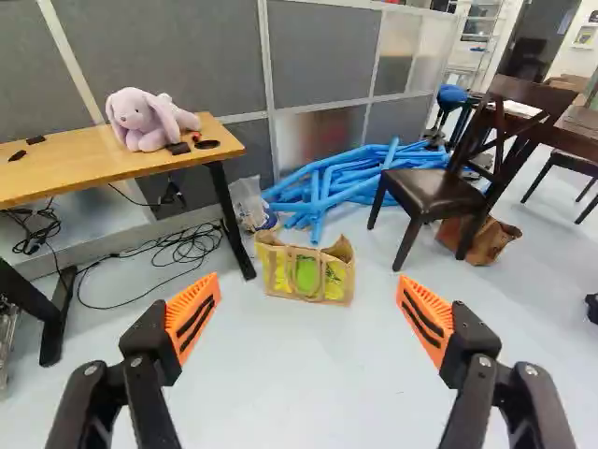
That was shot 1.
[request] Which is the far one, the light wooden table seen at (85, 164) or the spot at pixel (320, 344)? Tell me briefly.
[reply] The spot at pixel (320, 344) lies farther out.
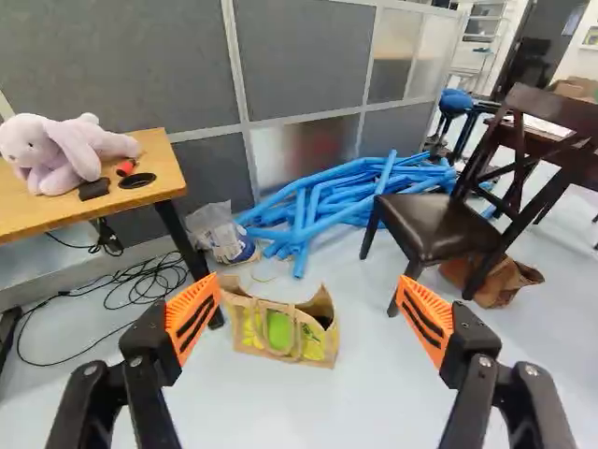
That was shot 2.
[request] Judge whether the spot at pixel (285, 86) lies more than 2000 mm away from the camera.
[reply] No.
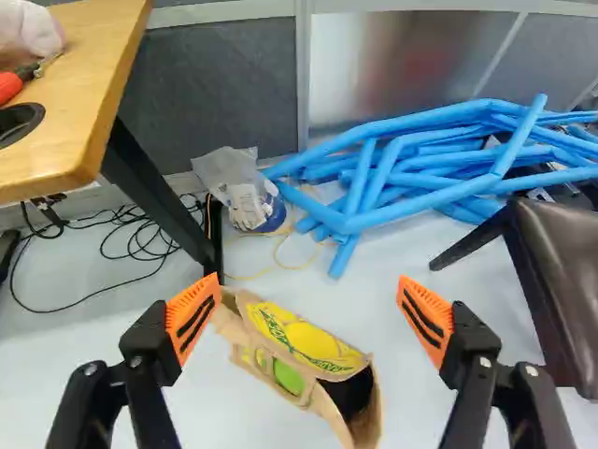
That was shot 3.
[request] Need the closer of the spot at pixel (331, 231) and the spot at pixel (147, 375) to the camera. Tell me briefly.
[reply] The closer one is the spot at pixel (147, 375).
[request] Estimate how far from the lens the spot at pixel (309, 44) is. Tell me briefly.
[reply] Roughly 709 mm.
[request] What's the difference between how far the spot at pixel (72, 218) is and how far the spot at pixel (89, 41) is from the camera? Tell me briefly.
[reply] That's about 673 mm.
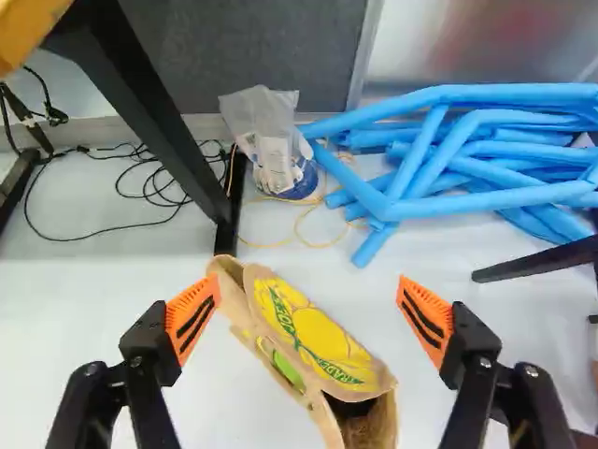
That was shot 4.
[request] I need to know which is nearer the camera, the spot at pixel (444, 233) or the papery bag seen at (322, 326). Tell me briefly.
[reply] Pretty sure it's the papery bag seen at (322, 326).
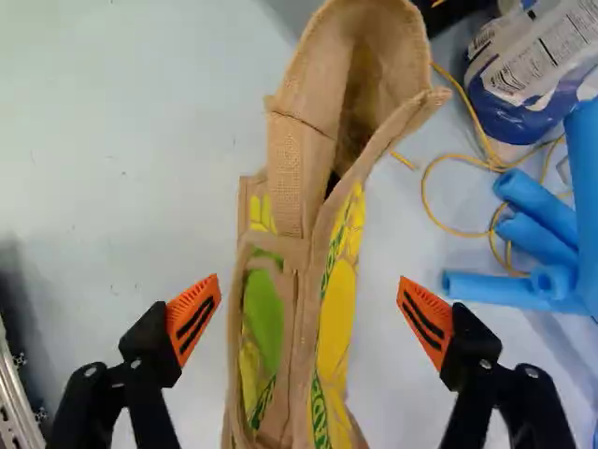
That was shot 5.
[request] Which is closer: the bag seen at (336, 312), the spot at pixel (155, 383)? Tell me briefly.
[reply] The spot at pixel (155, 383) is closer.
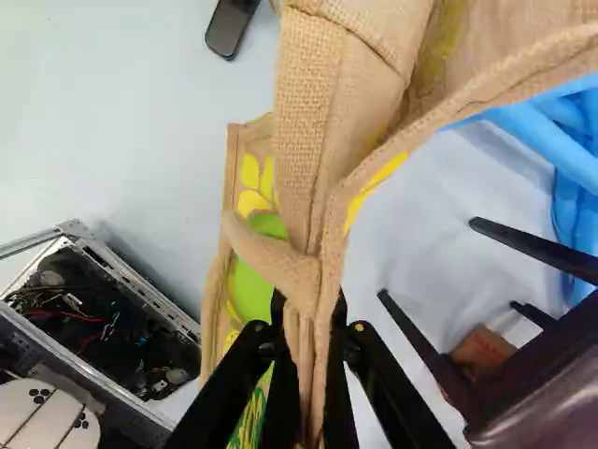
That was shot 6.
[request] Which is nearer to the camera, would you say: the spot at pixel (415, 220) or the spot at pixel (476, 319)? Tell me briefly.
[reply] Pretty sure it's the spot at pixel (415, 220).
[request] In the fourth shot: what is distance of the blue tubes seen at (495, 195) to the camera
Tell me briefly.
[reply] Roughly 627 mm.
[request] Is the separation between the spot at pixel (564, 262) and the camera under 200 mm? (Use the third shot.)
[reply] No.
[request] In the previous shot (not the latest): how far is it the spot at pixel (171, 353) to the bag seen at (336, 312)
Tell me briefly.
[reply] About 233 mm.
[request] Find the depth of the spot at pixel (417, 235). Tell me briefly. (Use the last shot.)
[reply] 725 mm.
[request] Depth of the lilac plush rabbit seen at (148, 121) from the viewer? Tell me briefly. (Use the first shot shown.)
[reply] It's 725 mm away.
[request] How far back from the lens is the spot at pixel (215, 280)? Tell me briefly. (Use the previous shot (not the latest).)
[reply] The depth is 173 mm.
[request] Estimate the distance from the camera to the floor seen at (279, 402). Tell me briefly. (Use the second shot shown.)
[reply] Maybe 822 mm.
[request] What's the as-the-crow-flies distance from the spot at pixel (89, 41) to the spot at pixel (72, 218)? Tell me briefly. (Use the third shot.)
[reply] Just about 1029 mm.
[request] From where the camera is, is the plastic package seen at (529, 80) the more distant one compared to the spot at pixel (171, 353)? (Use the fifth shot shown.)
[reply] Yes.
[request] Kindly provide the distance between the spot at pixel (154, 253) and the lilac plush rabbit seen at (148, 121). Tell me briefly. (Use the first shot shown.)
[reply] I'd say 925 mm.
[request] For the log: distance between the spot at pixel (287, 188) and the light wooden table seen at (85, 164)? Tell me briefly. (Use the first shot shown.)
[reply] My estimate is 1187 mm.
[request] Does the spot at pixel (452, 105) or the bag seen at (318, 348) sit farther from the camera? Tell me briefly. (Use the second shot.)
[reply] The spot at pixel (452, 105) is deeper.
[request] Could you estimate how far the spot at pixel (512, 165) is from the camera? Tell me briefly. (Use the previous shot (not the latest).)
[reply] I'd say 489 mm.
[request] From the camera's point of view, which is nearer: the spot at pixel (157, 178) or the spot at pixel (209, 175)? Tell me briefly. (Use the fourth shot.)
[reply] Going with the spot at pixel (209, 175).
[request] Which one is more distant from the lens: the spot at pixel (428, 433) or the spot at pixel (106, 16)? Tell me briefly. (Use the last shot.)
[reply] It's the spot at pixel (106, 16).
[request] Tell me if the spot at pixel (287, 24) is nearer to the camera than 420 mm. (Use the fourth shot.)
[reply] No.
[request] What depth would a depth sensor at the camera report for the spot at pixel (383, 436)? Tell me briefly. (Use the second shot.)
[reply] Roughly 750 mm.
